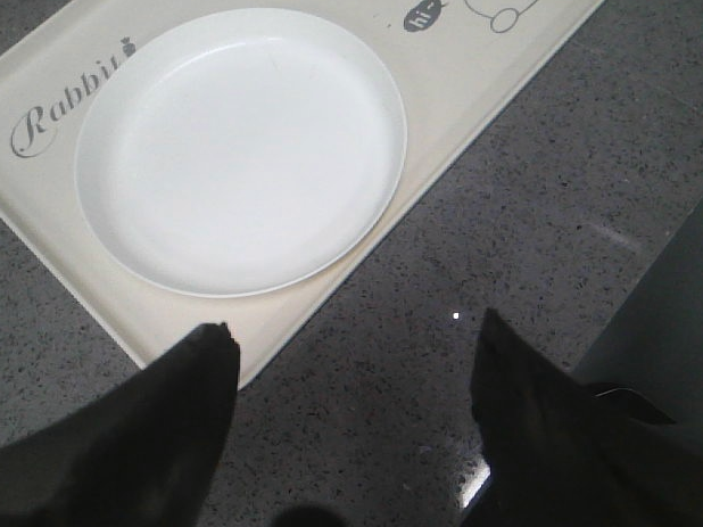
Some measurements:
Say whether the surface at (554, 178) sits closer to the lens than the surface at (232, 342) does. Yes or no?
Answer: No.
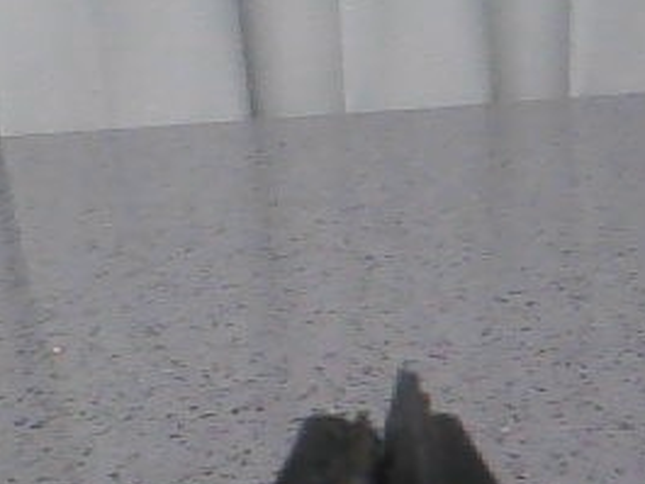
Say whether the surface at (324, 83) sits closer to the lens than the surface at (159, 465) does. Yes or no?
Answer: No.
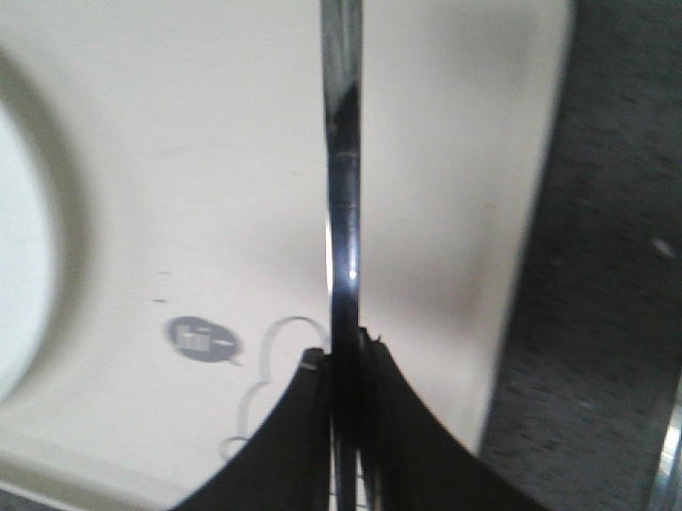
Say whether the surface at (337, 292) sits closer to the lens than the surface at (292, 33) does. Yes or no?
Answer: Yes.
